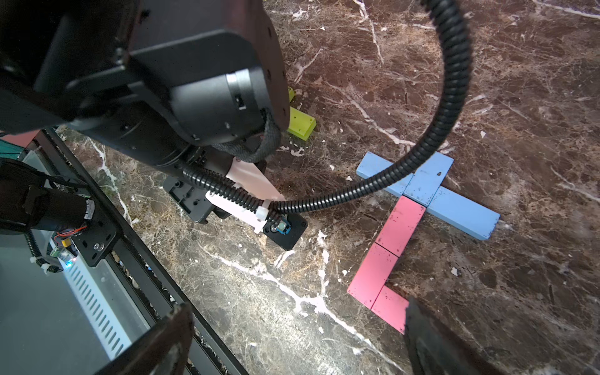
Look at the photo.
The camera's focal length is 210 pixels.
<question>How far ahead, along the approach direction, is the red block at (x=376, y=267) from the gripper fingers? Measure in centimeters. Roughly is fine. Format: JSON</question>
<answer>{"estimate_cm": 11}</answer>
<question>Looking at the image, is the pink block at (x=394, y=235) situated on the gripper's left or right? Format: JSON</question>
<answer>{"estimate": "right"}</answer>
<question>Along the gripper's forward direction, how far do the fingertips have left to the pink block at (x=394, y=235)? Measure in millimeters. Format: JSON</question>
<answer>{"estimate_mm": 129}</answer>
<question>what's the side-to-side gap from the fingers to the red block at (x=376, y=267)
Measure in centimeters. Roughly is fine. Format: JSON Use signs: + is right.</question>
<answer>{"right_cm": 9}</answer>
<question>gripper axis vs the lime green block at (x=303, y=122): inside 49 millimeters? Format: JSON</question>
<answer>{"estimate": true}</answer>
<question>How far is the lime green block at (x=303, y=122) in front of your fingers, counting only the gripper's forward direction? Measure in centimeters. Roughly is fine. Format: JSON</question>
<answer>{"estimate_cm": 25}</answer>
